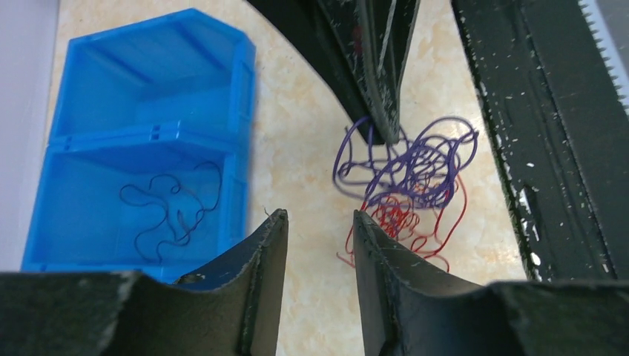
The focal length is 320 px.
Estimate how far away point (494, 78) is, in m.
0.359
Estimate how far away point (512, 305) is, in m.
0.033
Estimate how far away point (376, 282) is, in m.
0.093
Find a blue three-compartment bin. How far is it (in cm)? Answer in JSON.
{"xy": [140, 203], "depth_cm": 47.2}
